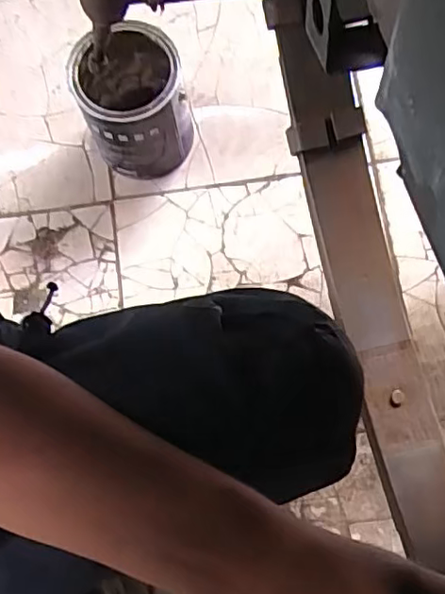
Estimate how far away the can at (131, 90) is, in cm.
87.2
